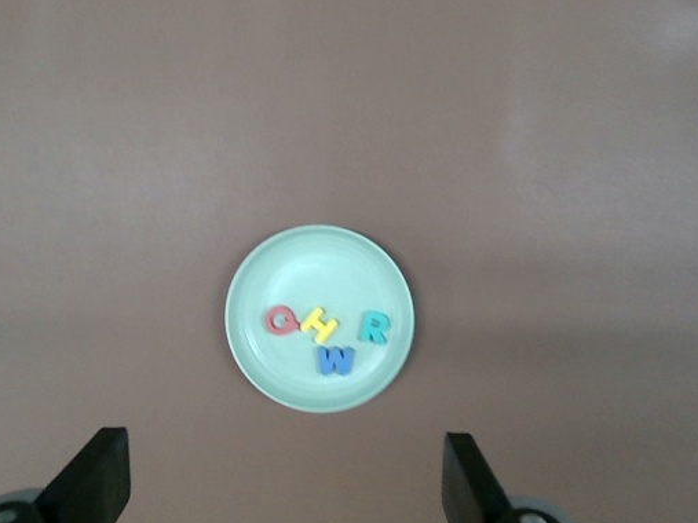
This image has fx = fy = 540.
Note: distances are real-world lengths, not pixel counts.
<question>how far between the spot at pixel (x=114, y=222) and the spot at pixel (x=159, y=277)</question>
<answer>78 mm</answer>
<question>how far between the spot at pixel (x=322, y=498) and the spot at pixel (x=583, y=317)</question>
<answer>354 mm</answer>
<question>Estimate, in the real 3D scene, the distance from the spot at pixel (x=559, y=337) to the spot at pixel (x=358, y=99).</question>
<answer>340 mm</answer>
<question>Estimate the camera's range to the spot at pixel (x=114, y=222).</question>
<answer>579 mm</answer>
